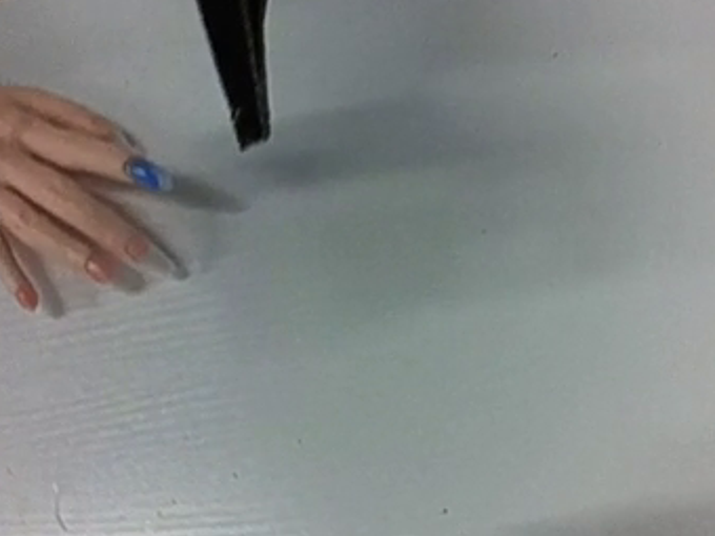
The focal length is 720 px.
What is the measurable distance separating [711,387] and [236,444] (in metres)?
0.202

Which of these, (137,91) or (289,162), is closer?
(289,162)

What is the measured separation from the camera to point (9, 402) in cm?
30.3

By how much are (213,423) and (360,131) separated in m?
0.152

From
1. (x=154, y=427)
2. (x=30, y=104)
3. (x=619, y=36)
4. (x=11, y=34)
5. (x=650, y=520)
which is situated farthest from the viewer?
(x=11, y=34)

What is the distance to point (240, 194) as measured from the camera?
13.13 inches

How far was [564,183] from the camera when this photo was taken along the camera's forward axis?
32.3 cm

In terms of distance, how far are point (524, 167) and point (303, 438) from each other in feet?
0.519

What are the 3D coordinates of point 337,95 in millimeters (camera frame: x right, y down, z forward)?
(-11, -85, 351)

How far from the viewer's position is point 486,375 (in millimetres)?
292

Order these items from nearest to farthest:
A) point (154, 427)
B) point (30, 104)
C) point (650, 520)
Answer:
point (650, 520), point (154, 427), point (30, 104)

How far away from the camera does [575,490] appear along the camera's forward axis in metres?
0.270

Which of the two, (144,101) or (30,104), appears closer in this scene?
(30,104)

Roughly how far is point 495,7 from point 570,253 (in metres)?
0.148

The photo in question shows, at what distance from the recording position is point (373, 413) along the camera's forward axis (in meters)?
0.290

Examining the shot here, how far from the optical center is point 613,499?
0.877ft

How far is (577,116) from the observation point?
33.7cm

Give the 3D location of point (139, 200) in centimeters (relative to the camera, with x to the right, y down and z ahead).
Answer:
(-10.5, -3.2, 33.7)

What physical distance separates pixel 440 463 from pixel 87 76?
273 mm

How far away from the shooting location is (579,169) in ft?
1.068

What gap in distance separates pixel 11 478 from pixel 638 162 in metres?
0.324

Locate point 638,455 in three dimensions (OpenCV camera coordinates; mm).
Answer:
(113, 77, 273)

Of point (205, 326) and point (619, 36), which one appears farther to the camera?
point (619, 36)
